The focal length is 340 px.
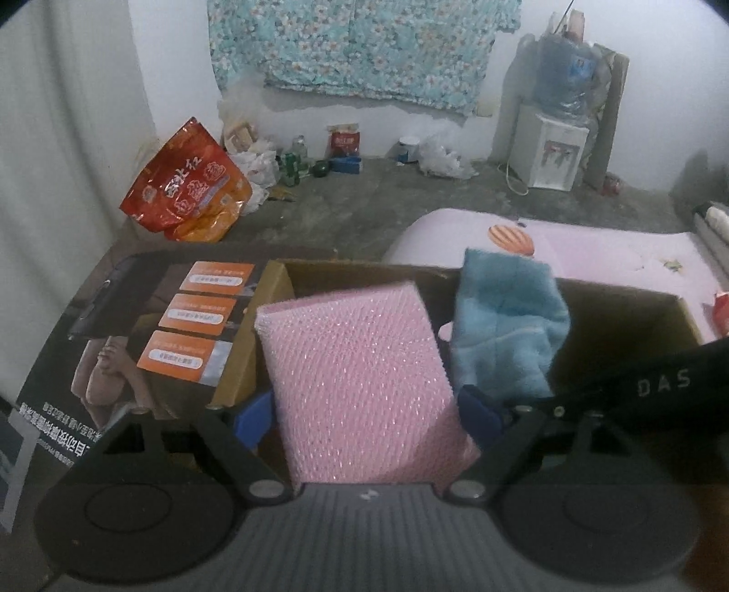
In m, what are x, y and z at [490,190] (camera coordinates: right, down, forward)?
(0.539, -0.533, 1.361)

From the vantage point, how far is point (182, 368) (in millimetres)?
334

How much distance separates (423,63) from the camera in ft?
3.858

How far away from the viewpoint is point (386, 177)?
1.424 m

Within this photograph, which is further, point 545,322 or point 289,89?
point 289,89

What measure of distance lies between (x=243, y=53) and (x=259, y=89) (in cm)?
19.8

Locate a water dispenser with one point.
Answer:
[556, 145]

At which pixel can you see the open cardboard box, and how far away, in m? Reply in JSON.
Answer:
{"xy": [656, 305], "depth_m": 0.181}

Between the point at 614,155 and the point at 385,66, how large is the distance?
1.280m

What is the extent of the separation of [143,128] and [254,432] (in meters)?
1.209

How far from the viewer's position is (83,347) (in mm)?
351

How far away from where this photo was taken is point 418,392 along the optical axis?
0.141 meters

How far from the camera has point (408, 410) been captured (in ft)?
0.446

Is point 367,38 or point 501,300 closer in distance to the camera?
point 501,300

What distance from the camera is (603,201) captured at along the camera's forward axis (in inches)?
53.95

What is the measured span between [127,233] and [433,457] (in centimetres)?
142.8

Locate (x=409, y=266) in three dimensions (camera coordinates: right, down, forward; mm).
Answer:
(24, -26, 194)

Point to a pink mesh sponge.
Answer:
(360,378)

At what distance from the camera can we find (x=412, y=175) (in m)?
1.440

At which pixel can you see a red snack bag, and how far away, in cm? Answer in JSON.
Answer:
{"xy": [187, 186], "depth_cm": 101.5}

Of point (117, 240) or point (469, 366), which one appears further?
point (117, 240)
